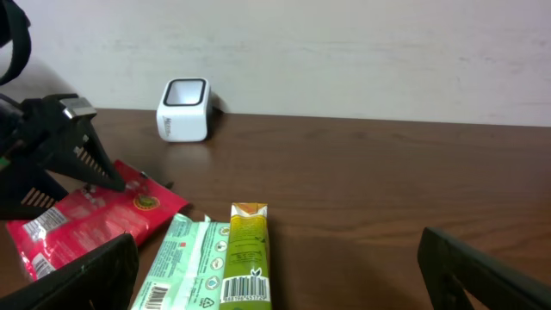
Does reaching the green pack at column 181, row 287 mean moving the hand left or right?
left
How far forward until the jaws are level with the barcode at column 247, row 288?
around 7.2 cm
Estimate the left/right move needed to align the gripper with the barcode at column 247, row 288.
left by 1.9 cm
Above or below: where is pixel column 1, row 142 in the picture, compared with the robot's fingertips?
above
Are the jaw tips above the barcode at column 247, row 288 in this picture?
yes
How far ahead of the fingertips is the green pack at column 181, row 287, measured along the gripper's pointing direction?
around 9.9 cm
